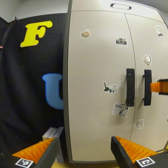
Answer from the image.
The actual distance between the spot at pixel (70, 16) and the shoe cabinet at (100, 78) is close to 14.1 inches.
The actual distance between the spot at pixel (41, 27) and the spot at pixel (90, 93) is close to 33.9 inches.
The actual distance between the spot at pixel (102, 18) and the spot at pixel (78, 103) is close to 16.9 inches.
